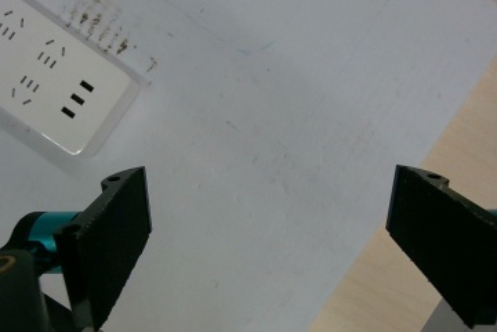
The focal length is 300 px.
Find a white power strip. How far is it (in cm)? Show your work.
Pixel: (14, 57)
Edge pixels: (1, 107), (55, 25)
Span in the image = √((55 − 1)² + (107 − 25)²) = 98 px
True span ≈ 8.4 cm
Depth = focal length × true span / span in the image = 300 × 8.4 / 98 = 25.7 cm
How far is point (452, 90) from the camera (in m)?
0.306
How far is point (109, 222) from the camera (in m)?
0.075
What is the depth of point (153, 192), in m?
0.290
